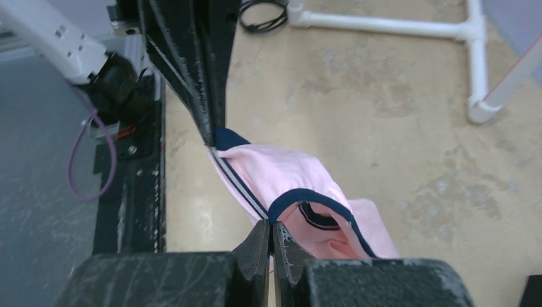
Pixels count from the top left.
Query: Tell me the distance from the camera to the underwear @ (287,176). (in millimetres) Digits only.
Result: 152
Query: Guess how far pixel (236,253) is from the lens. (in millimetres) Digits only.
Result: 89
Query: Depth estimate for pixel (78,85), please. (in millimetres) Digits only.
Result: 440
Query: closer to camera: pixel (514,143) or pixel (39,48)?
Result: pixel (39,48)
Query: Let me know whether pixel (51,208) is farther from the camera than 700 millimeters. (yes/no)
Result: no
